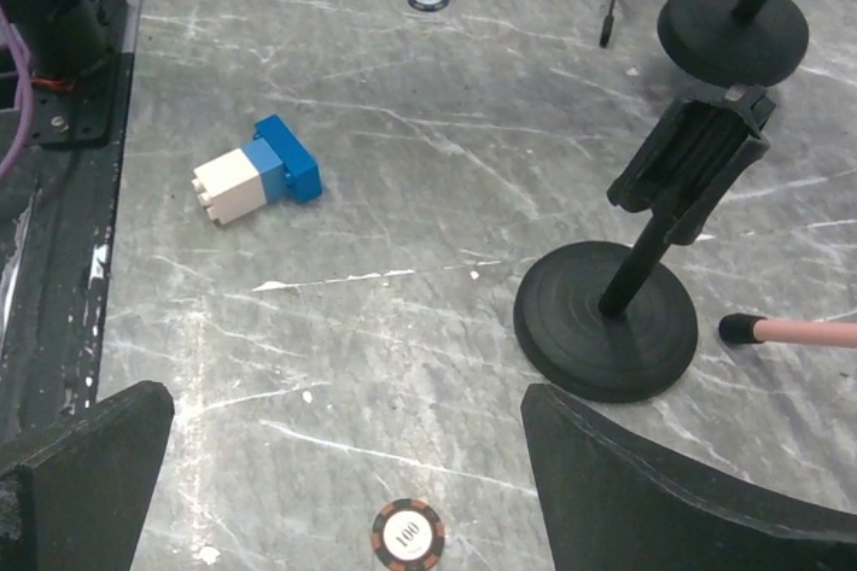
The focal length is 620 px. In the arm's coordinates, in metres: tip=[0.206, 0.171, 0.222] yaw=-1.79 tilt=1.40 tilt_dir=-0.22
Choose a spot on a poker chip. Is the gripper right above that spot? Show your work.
Poker chip: at (405, 530)
Where the gripper would land: (365, 559)
Error right in the picture ≈ 0.022 m
Error up in the picture ≈ 0.014 m
Picture right, in the arm's axes = (cos(yaw), sin(yaw)) = (cos(-1.79), sin(-1.79)) = (-0.217, -0.976)
Picture up, in the arm's axes = (-sin(yaw), cos(yaw)) = (0.976, -0.217)
Move = error right · picture right + error up · picture up = 0.022 · (-0.217, -0.976) + 0.014 · (0.976, -0.217) = (0.009, -0.025) m
New position = tip + move = (0.206, 0.171) + (0.009, -0.025) = (0.215, 0.146) m
Length of the move = √(0.009² + (-0.025)²) = 0.027 m
Lined up (within 0.02 m)? 0.027 ≥ 0.02, so no
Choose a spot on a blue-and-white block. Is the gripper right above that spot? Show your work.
Blue-and-white block: at (263, 172)
Where the gripper would land: (365, 559)
Error right in the picture ≈ -0.072 m
Error up in the picture ≈ 0.257 m
Picture right, in the arm's axes = (cos(yaw), sin(yaw)) = (cos(-1.79), sin(-1.79)) = (-0.217, -0.976)
Picture up, in the arm's axes = (-sin(yaw), cos(yaw)) = (0.976, -0.217)
Move = error right · picture right + error up · picture up = -0.072 · (-0.217, -0.976) + 0.257 · (0.976, -0.217) = (0.266, 0.015) m
New position = tip + move = (0.206, 0.171) + (0.266, 0.015) = (0.472, 0.186) m
Length of the move = √(0.266² + 0.015²) = 0.266 m
Lined up (within 0.02 m)? 0.266 ≥ 0.02, so no
